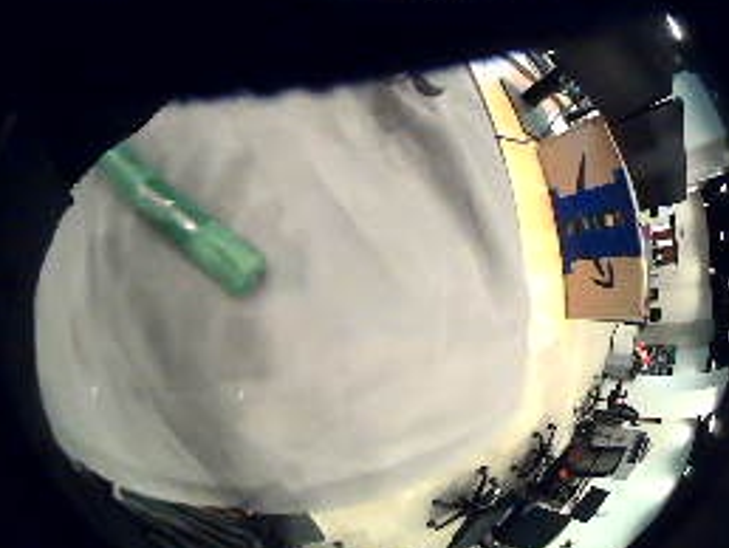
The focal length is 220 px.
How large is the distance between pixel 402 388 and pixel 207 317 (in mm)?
148

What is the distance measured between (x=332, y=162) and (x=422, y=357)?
16.9cm

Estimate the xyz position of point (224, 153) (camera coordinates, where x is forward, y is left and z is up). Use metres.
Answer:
(0.122, 0.098, 0.084)

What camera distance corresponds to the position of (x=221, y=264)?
0.364 feet

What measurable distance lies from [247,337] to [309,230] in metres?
0.080

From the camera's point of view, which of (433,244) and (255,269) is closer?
(255,269)

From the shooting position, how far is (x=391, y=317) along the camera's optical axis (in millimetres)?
160

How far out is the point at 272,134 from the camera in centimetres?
13.6

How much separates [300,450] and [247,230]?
0.158m

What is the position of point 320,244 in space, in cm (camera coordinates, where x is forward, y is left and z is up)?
(14.5, 3.0, 2.0)

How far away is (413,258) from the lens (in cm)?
17.1

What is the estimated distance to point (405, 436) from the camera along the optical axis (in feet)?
0.517

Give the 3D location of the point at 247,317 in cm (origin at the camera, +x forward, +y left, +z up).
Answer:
(12.3, 7.2, -2.7)

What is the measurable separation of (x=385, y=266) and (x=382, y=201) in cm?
5.1

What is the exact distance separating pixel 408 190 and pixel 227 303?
0.160 m

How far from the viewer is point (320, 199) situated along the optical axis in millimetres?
147

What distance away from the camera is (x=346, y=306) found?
148mm

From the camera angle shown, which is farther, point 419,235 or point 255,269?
point 419,235

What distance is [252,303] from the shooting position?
0.411ft

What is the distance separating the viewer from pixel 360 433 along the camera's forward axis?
144mm

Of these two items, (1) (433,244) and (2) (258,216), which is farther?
(1) (433,244)
